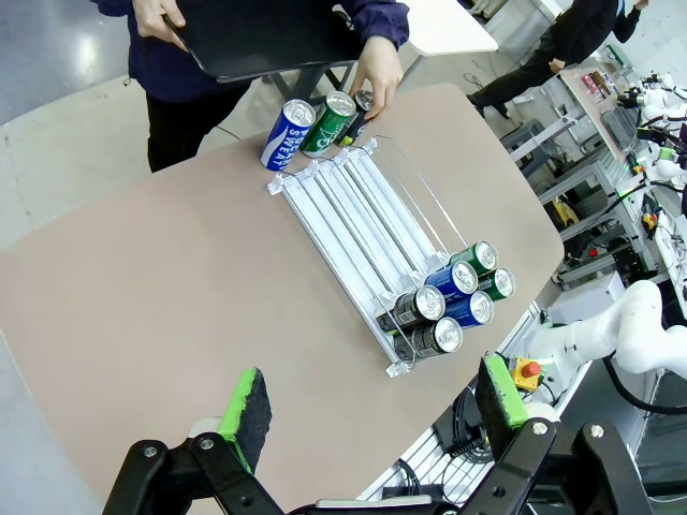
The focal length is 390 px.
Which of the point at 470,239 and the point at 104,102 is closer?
the point at 470,239

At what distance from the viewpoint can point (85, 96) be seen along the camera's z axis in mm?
1414

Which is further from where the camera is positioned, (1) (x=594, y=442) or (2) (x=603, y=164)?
(2) (x=603, y=164)

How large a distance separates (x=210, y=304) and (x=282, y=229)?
17.1cm

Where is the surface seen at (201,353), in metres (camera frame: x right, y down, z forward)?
(-0.195, 0.126, 0.505)

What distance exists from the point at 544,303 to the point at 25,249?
2511 millimetres

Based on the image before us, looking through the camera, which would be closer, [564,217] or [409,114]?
[409,114]

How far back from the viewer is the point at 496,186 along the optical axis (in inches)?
36.44

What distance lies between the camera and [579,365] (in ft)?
2.80

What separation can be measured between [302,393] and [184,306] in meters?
0.21

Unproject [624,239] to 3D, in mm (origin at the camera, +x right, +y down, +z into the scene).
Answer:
(1929, -156, 2181)

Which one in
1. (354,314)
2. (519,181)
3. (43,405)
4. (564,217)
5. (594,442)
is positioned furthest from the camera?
(564,217)

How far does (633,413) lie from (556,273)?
1374 mm

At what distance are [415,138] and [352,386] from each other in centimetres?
55.8

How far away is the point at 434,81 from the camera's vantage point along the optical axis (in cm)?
250.4

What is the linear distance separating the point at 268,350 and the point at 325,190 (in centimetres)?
29.3

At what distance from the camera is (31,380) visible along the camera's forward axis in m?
0.38

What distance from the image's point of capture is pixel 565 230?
2.16m

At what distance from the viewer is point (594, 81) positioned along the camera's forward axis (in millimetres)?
1888

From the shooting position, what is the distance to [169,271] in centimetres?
51.9

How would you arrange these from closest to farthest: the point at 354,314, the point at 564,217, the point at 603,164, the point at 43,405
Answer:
1. the point at 43,405
2. the point at 354,314
3. the point at 603,164
4. the point at 564,217

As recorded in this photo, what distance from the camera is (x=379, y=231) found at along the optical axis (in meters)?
0.70

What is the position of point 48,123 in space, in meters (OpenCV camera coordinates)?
(-1.303, -0.615, 1.298)
